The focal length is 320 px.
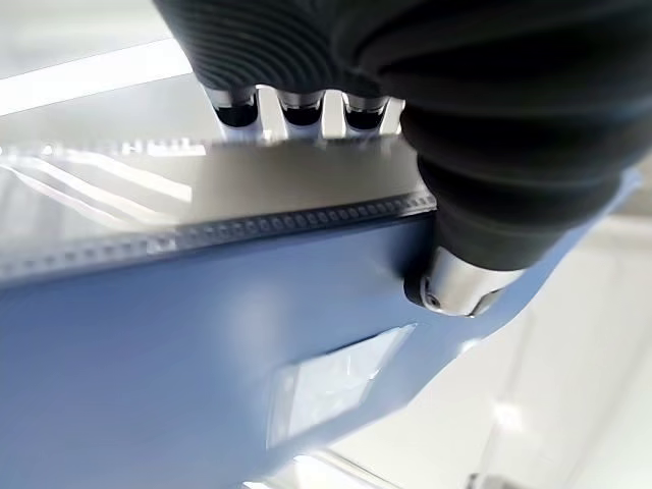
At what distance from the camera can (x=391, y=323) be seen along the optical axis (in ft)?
0.47

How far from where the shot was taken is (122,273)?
0.08m

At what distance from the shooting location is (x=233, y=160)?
0.333 feet

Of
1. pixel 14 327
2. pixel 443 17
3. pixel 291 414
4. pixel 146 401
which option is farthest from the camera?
pixel 291 414

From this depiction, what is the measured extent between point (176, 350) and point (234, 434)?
0.07 meters

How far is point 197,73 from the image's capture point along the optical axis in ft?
0.30

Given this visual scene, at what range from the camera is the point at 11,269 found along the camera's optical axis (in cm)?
6.7

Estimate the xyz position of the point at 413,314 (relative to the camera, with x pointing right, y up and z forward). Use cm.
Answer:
(3.6, -2.3, 14.5)

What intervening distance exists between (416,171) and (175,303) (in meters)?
0.09

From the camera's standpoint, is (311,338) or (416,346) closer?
(311,338)

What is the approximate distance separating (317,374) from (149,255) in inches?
3.69

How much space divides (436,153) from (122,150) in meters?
0.09

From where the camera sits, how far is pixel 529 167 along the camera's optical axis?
52 millimetres

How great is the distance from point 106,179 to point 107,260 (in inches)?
1.06

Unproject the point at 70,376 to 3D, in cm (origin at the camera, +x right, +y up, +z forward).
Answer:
(-7.4, -3.2, 8.9)

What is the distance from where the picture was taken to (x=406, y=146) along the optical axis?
0.12 m

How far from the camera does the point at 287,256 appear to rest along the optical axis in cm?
9.4

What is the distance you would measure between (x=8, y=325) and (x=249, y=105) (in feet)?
0.31

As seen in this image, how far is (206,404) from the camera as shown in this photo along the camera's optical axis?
0.12m

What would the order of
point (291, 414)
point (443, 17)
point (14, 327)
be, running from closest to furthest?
point (443, 17) < point (14, 327) < point (291, 414)

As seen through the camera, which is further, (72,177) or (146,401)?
(146,401)

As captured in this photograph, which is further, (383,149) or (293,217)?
(383,149)

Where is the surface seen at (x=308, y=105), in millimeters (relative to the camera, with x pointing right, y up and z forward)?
(-10, 59, 119)
